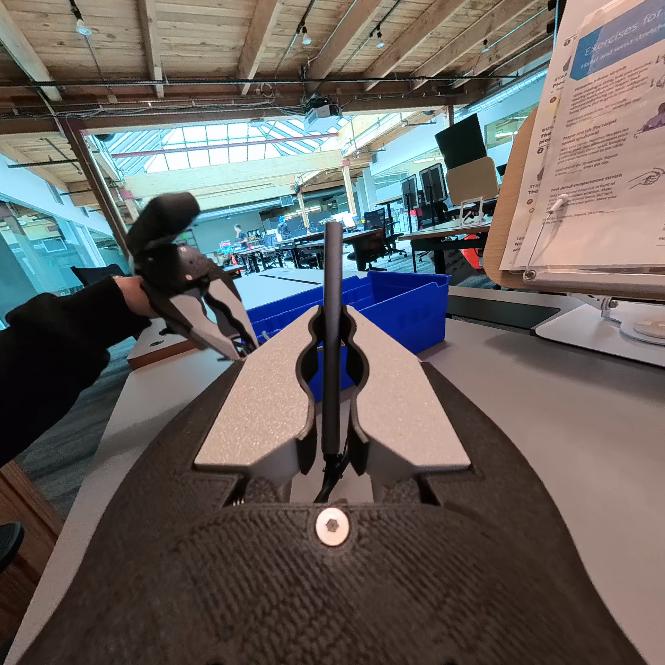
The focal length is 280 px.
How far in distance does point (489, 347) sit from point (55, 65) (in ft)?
18.837

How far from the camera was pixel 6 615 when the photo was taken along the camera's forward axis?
1.881 feet

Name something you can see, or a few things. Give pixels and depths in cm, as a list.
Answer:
- bin [407,317]: 38.9 cm
- grey table [540,414]: 26.6 cm

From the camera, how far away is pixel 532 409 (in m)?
0.273

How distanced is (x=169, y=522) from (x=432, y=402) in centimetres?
6.7

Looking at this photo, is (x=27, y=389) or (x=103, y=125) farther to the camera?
(x=103, y=125)

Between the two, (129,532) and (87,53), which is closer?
(129,532)

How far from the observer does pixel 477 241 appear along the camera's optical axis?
1813 mm

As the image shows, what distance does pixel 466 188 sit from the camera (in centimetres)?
179.8

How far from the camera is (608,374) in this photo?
29.5 cm

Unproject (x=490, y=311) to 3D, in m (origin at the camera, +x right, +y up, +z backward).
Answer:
(0.289, 0.038, -0.510)

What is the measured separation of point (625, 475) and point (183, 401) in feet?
1.672

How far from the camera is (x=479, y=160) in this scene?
5.357 ft

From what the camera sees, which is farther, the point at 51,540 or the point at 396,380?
the point at 51,540

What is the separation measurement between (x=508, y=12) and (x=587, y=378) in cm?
667.9

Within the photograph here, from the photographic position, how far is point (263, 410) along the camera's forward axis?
0.250 ft

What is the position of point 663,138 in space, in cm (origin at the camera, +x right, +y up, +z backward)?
(30.2, 17.7, -25.5)

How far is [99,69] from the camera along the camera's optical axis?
3.633 meters
